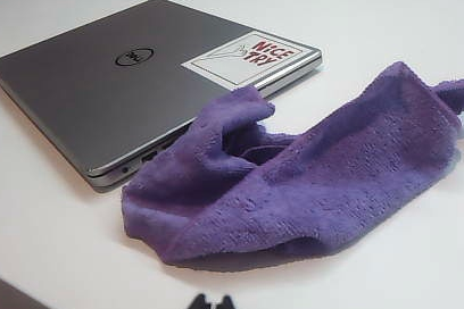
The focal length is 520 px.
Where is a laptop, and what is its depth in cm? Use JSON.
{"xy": [114, 88], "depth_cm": 47.7}
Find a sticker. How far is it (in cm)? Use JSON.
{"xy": [246, 59], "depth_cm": 47.7}
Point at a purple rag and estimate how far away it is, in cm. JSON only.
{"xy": [235, 188], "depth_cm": 30.6}
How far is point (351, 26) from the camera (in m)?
0.544
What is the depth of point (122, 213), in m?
0.353
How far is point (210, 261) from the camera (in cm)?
30.0
